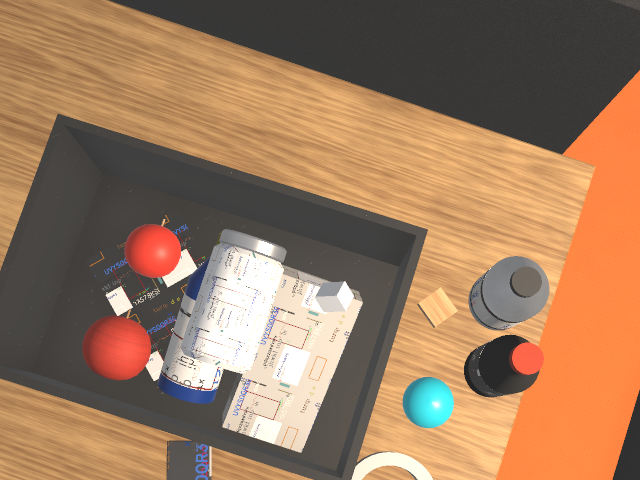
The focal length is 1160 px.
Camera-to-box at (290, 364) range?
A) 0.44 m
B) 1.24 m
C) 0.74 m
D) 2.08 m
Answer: B
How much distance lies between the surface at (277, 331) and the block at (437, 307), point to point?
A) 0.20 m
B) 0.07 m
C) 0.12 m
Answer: A
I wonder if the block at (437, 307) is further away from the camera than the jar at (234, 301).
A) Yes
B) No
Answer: A
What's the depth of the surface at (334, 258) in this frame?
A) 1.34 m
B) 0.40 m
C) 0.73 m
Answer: A
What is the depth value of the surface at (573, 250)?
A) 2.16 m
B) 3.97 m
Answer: A
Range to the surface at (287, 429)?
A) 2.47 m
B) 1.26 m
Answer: B
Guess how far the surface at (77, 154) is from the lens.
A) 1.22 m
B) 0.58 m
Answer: A
